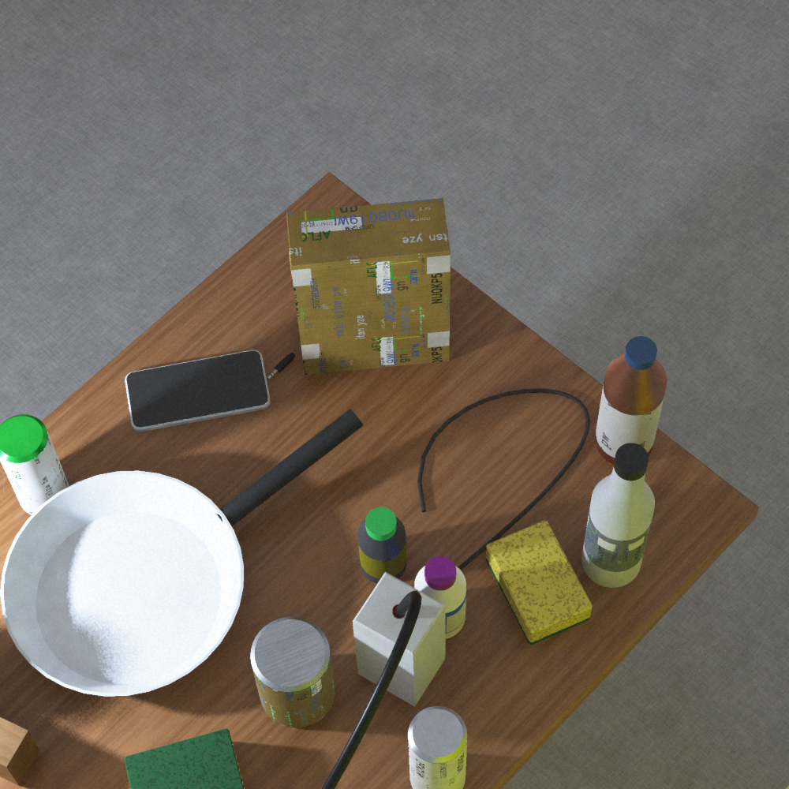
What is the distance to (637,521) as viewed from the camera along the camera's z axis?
69.28 inches

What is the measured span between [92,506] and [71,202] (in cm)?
116.5

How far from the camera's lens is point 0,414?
2807 millimetres

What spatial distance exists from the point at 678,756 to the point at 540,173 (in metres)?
0.969

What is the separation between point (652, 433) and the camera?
1.907 m

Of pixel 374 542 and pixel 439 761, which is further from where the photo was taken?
pixel 374 542

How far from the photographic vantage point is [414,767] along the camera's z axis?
1.714 metres

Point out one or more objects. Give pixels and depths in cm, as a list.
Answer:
- plug [282,364]: 200.7 cm

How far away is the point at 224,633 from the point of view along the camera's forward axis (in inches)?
71.76

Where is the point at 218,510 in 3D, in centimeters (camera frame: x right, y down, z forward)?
(-17.6, 11.7, 188.6)

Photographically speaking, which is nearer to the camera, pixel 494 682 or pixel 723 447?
pixel 494 682

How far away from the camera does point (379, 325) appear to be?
193.4cm

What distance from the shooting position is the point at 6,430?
72.18 inches

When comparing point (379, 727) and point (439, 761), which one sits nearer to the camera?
point (439, 761)

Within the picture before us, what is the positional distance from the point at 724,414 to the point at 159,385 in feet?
3.534

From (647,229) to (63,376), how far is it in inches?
36.57

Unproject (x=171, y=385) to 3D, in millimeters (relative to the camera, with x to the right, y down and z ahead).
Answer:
(-237, -10, 1998)

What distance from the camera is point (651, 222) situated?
2.947 meters
